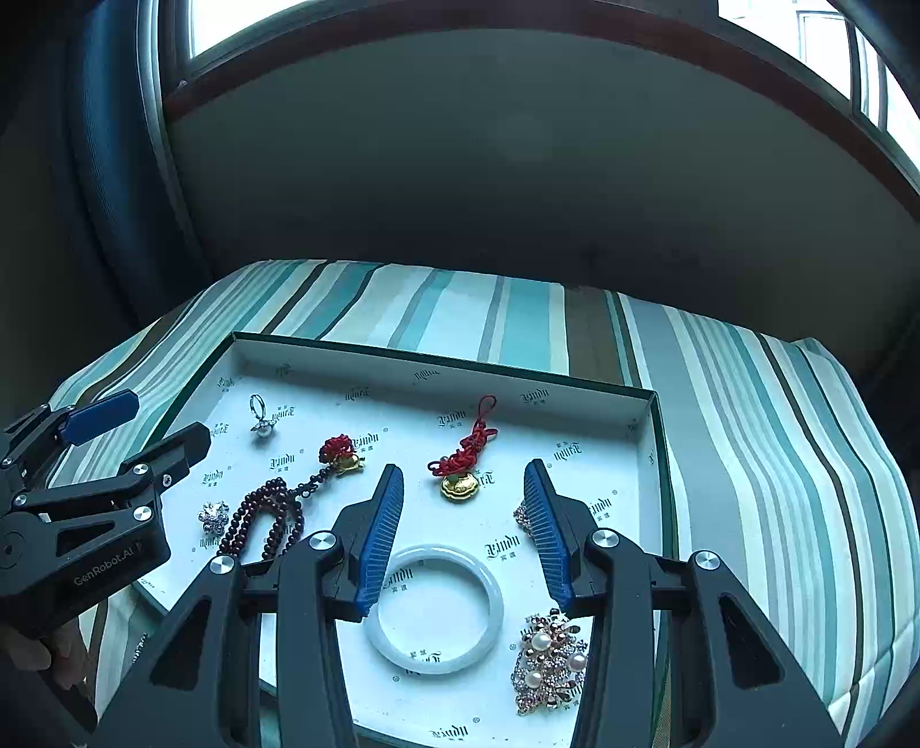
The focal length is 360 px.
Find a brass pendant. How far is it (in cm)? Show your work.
Location: (461, 487)
Endpoints: (440, 487), (478, 487)
Apparent size = 478 − 440 = 38 px
Actual size ≈ 2.1 cm
Depth = focal length × actual size ÷ apparent size = 360 × 2.1 ÷ 38 = 19.9 cm
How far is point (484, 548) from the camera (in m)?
0.175
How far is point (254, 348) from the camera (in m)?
0.254
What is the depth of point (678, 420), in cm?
24.6
